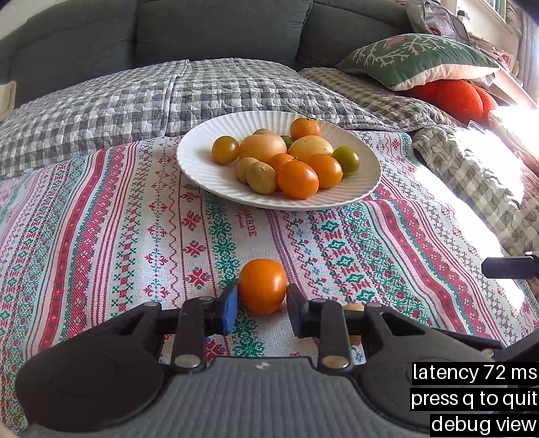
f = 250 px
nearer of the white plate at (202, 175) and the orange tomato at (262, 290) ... The orange tomato
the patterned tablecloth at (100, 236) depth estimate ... 189 mm
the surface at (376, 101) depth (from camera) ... 432 mm
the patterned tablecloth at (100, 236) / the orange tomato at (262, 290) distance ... 153 mm
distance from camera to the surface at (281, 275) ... 150 mm
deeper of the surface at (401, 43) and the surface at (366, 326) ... The surface at (401, 43)
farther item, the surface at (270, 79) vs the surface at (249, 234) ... The surface at (270, 79)
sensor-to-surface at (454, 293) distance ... 167 mm
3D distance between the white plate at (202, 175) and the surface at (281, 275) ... 115 mm
